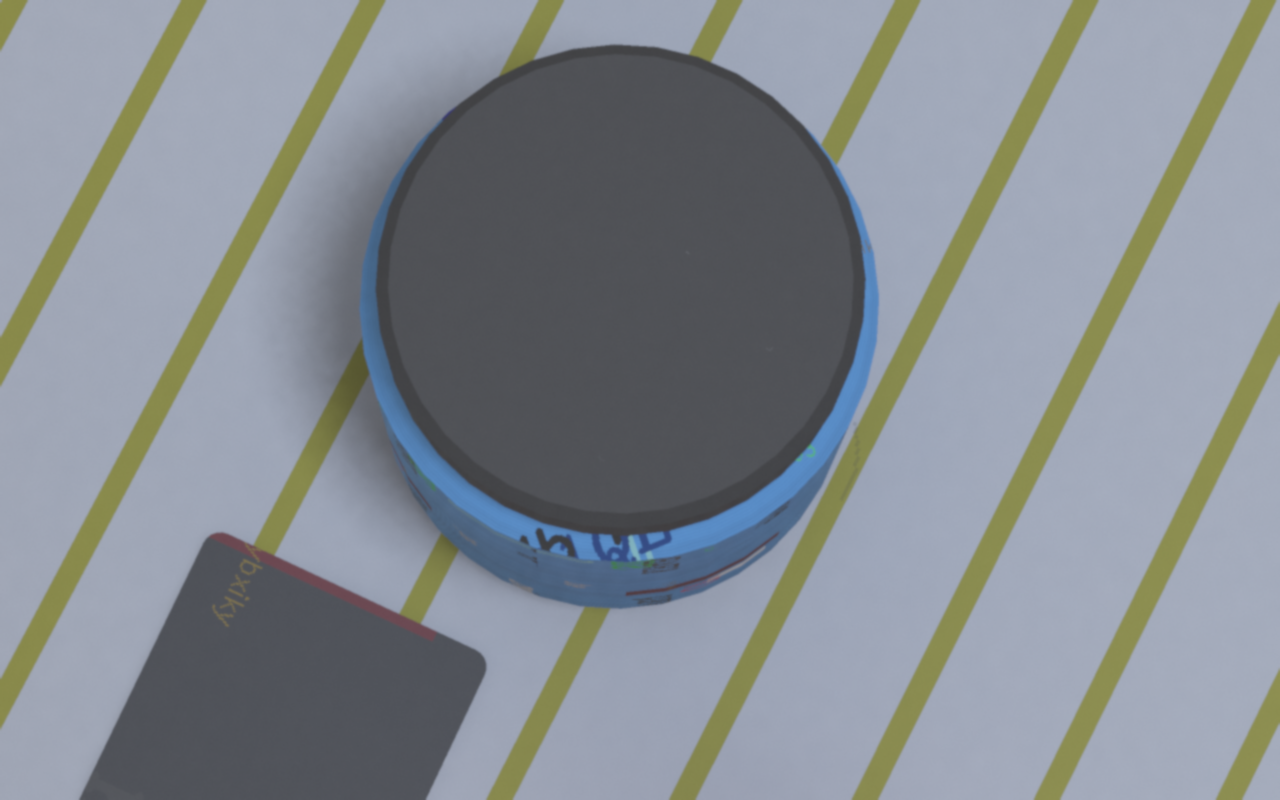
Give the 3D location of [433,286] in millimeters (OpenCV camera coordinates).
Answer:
(-31, -17, 693)

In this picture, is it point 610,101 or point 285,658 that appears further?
point 285,658

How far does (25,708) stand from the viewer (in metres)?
0.785

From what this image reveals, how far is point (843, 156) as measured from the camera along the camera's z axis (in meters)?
0.801

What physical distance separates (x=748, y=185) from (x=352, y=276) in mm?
122

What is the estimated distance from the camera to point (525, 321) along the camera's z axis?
69.2 cm

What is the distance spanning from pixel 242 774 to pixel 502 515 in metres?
0.102

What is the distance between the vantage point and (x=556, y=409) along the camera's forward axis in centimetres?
69.0

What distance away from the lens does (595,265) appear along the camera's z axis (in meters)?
0.693

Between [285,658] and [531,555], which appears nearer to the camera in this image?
[531,555]

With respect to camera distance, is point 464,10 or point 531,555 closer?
point 531,555

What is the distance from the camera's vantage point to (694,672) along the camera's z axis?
0.788m

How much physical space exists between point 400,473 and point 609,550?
0.094 m

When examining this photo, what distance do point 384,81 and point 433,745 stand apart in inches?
4.62

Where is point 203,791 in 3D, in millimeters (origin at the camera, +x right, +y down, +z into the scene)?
(-75, 67, 783)

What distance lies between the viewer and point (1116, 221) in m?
0.800

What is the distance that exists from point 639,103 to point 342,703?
5.56 inches

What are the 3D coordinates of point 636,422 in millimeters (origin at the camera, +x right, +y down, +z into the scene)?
(-1, 3, 690)

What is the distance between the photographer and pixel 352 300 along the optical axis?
796mm

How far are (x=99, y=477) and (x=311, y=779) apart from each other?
0.212 feet

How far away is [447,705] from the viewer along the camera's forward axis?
0.785m
